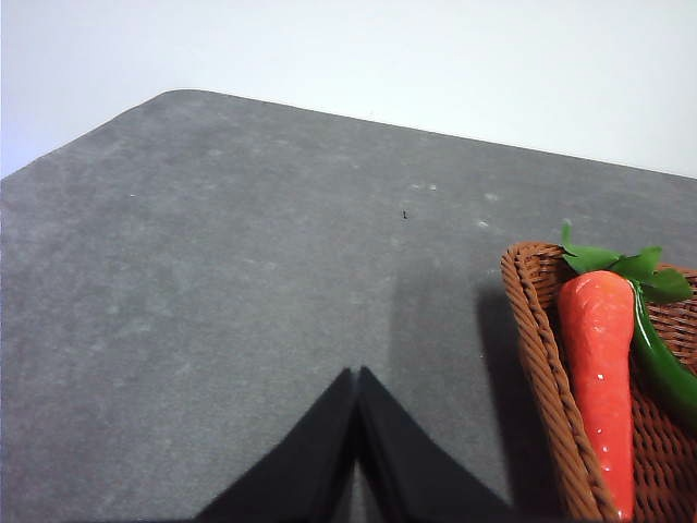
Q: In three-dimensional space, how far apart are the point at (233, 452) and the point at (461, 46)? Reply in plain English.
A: approx 0.61 m
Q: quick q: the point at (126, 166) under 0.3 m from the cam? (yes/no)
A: No.
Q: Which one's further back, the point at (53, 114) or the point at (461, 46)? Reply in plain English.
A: My answer is the point at (53, 114).
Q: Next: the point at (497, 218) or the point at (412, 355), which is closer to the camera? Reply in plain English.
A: Looks like the point at (412, 355).
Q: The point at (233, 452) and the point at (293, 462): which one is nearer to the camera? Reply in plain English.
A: Pretty sure it's the point at (293, 462).
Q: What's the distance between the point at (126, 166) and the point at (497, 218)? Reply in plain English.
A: Looks like 0.38 m.
